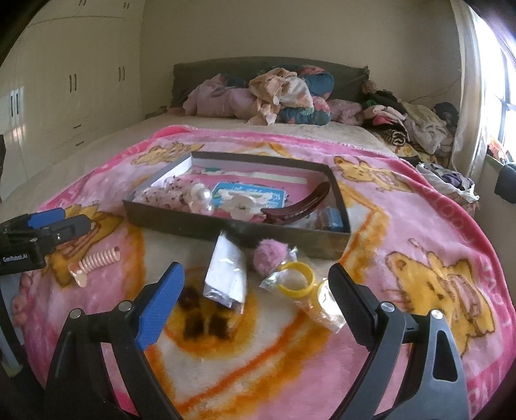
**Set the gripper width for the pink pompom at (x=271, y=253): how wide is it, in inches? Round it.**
1in

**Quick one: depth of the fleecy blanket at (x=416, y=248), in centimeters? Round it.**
21cm

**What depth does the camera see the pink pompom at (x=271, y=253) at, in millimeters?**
181mm

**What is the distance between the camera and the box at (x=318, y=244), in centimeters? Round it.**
20cm

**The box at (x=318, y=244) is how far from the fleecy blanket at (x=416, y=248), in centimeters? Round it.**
17cm

